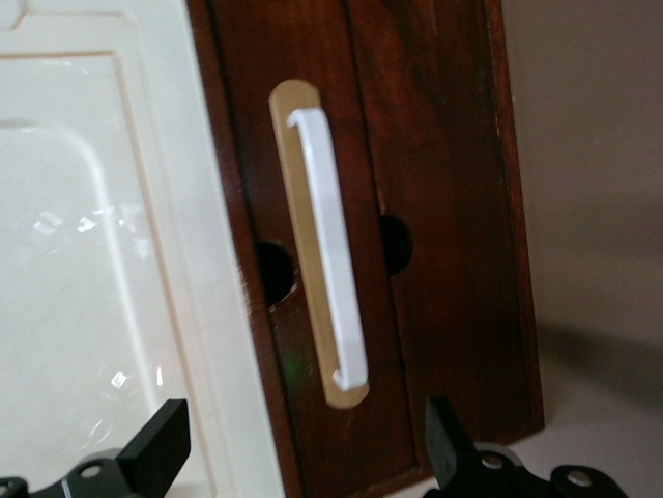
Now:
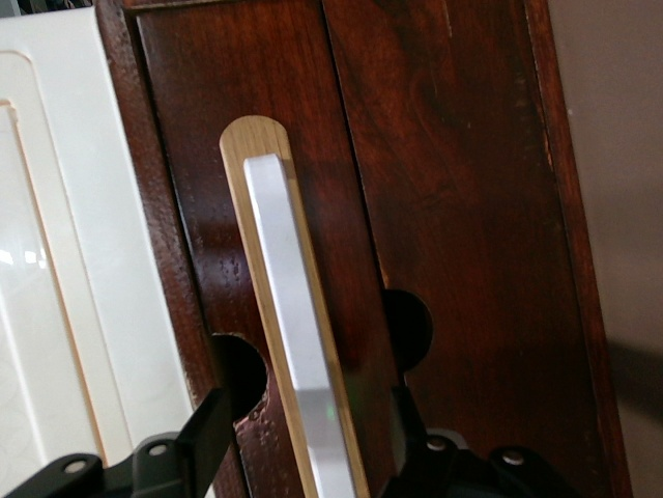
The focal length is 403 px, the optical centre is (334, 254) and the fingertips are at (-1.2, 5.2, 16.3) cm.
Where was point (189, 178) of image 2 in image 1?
[246, 122]
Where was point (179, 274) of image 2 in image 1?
[237, 192]
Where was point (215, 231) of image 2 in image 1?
[264, 163]
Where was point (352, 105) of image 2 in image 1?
[365, 79]
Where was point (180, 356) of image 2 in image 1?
[236, 253]
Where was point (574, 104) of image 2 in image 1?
[516, 92]
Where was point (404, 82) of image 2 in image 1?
[402, 65]
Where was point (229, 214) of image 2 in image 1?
[274, 151]
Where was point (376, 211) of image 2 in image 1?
[378, 158]
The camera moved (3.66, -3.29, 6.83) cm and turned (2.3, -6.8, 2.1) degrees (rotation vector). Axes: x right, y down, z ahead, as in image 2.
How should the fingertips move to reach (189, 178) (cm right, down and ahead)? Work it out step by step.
Match in image 1: (246, 122)
Lens distortion: small
Corrected for the turn = (246, 122) rotated by (-2.3, 6.8, -2.1) degrees = (292, 144)
Shift in x = 292 - 189 = 103 px
Pixels from centre = 292 - 334 = -42 px
Depth = (focal length · move right - pixels from centre · move ahead) / shift = (403 · 3.66 - (-42) · 6.83) / 103 = (1474.98 - (-286.86)) / 103 = 1761.84 / 103 = 17.1 cm
Right of the camera = (x - centre x) · depth / focal length = (189 - 334) · 17.1 / 403 = -6.2 cm
Down from the camera = (y - centre y) · depth / focal length = (178 - 254) · 17.1 / 403 = -3.2 cm
From the fingertips = (right, down, depth) - fingertips = (-6.2, -3.2, 17.1) - (-1.2, 5.2, 16.3) = (-5.0, -8.4, 0.8) cm
Between the fingers? no
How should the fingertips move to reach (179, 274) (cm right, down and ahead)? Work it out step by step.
Match in image 1: (237, 192)
Lens distortion: small
Corrected for the turn = (237, 192) rotated by (-2.3, 6.8, -2.1) degrees = (285, 212)
Shift in x = 285 - 179 = 106 px
Pixels from centre = 285 - 334 = -49 px
Depth = (focal length · move right - pixels from centre · move ahead) / shift = (403 · 3.66 - (-49) · 6.83) / 106 = (1474.98 - (-334.67)) / 106 = 1809.65 / 106 = 17.1 cm
Right of the camera = (x - centre x) · depth / focal length = (179 - 334) · 17.1 / 403 = -6.6 cm
Down from the camera = (y - centre y) · depth / focal length = (274 - 254) · 17.1 / 403 = 0.8 cm
From the fingertips = (right, down, depth) - fingertips = (-6.6, 0.8, 17.1) - (-1.2, 5.2, 16.3) = (-5.4, -4.4, 0.8) cm
Between the fingers? no
